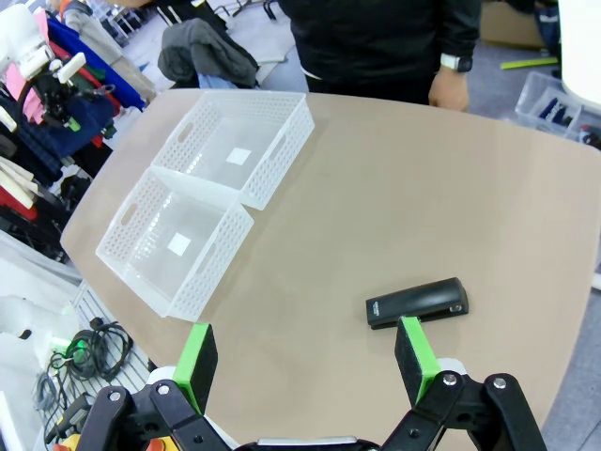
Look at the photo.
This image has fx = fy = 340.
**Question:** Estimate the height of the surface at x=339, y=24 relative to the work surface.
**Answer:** Approximately 11.0 centimeters.

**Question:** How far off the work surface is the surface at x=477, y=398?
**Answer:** Approximately 29.7 centimeters.

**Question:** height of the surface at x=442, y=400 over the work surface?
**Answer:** Approximately 30.7 centimeters.

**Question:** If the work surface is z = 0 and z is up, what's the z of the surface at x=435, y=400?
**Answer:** Approximately 30.8 centimeters.

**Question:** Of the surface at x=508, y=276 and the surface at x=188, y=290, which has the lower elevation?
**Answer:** The surface at x=508, y=276.

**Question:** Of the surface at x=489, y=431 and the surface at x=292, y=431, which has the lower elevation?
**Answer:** The surface at x=292, y=431.

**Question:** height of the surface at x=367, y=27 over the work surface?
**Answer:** Approximately 9.4 centimeters.

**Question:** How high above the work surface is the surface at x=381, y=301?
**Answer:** Approximately 3.7 centimeters.

